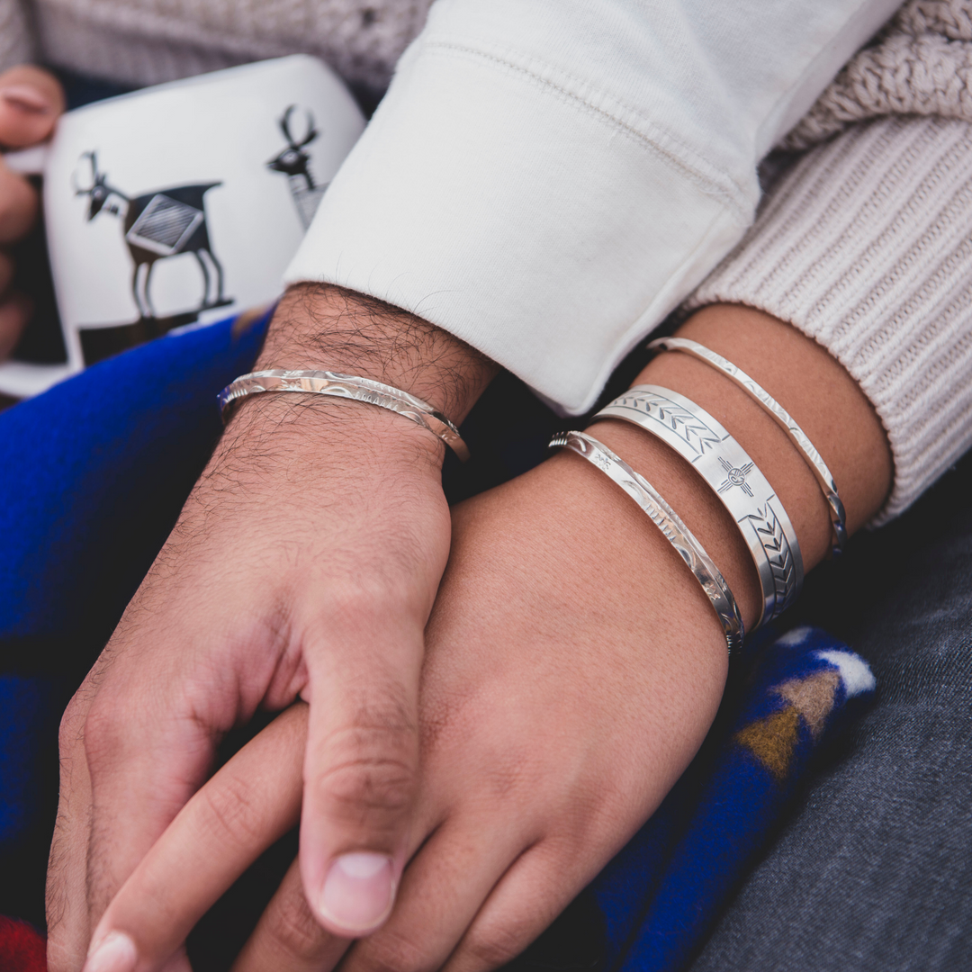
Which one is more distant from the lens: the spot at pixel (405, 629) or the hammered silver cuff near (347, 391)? the hammered silver cuff near (347, 391)
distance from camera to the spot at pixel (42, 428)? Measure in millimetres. approximately 231 mm
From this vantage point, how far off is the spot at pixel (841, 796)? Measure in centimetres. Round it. approximately 20 cm
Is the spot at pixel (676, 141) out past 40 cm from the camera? no
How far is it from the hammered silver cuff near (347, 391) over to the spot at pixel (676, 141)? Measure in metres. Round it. approximately 0.10 m
